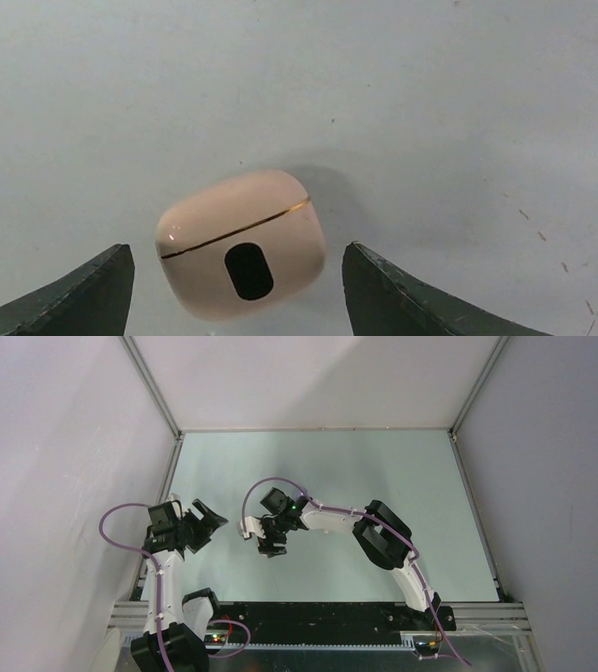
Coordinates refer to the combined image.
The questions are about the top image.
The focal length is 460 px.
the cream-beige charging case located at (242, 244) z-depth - 5.6 inches
